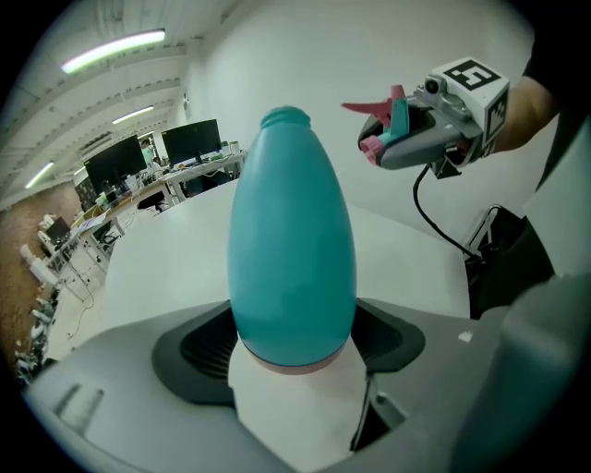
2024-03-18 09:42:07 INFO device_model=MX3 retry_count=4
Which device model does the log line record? MX3
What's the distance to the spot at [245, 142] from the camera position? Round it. 1.49 metres
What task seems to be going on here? A gripper is holding up a teal object while a person holds a second gripper nearby.
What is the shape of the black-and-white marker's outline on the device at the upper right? Square
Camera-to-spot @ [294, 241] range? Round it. 0.05 metres
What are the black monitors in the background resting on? Desks
